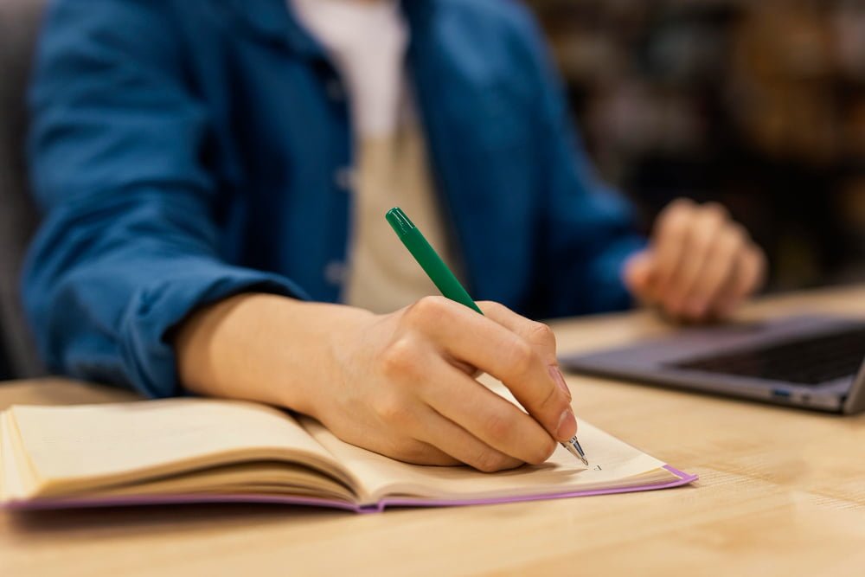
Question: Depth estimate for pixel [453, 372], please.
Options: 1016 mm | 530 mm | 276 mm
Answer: 530 mm

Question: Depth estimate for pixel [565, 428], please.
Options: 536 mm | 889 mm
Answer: 536 mm

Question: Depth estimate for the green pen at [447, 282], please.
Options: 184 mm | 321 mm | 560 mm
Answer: 560 mm

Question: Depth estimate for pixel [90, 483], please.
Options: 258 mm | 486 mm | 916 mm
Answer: 486 mm

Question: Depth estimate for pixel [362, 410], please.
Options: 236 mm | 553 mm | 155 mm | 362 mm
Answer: 553 mm

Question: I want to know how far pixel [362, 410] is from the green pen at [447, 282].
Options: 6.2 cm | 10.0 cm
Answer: 6.2 cm

